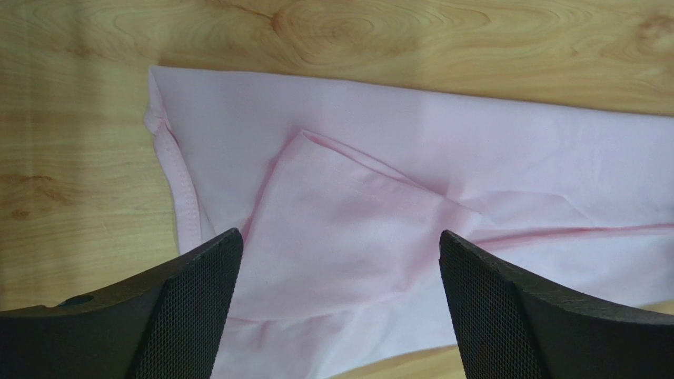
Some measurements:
For this image, determine the depth of the cloth @ (380, 205). Use cm.

25.8 centimetres

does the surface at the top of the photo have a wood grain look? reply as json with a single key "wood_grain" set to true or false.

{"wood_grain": true}

How far away does the surface at (62, 26) sit from the point where this was shot, in cm?

16.7 centimetres

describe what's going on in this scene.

a pale pink piece of fabric lies on a light wood-grain surface, with part of it folded over and some creases. two black ridged gripper fingers reach in from the bottom left and bottom right.

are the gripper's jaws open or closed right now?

the gripper is open, with a clear gap between its two black fingers.

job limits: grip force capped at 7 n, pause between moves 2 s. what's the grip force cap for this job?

the grip force is capped at 7 n.

closer to camera: the surface at (210, 323) or the surface at (499, 189)?

the surface at (210, 323)

